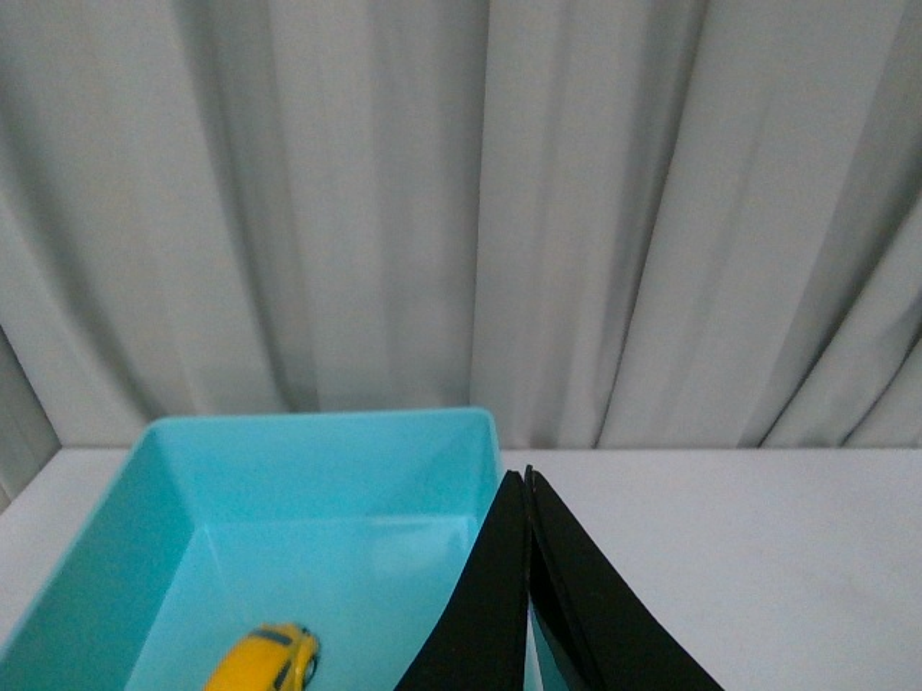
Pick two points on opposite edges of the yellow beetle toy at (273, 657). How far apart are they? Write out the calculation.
Actual size ≈ 5.6 cm
Opposite edges: (224, 657), (317, 657)
Size in the image = 317 - 224 = 93 px
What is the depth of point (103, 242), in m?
0.411
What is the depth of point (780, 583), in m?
0.417
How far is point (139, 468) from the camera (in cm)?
37.5
